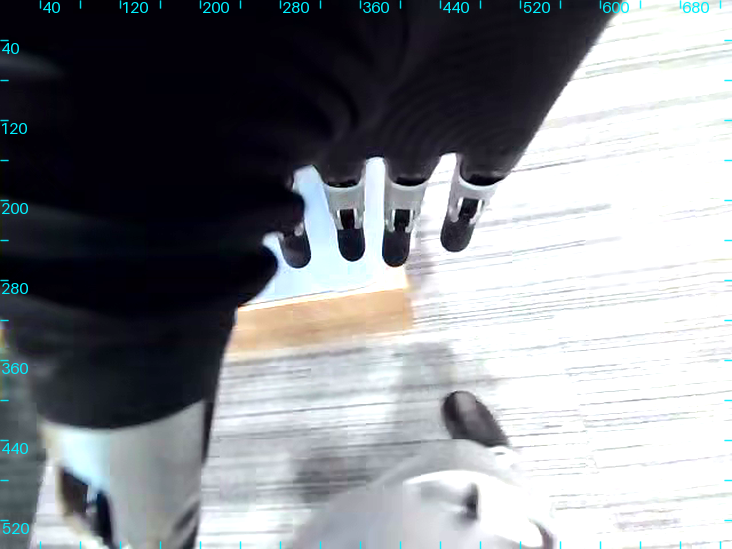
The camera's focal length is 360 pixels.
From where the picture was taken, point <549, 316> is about 59 centimeters away.
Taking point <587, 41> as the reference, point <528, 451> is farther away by 47 centimeters.
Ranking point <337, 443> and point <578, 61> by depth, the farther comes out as point <337, 443>.
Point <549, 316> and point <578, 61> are 60 centimeters apart.
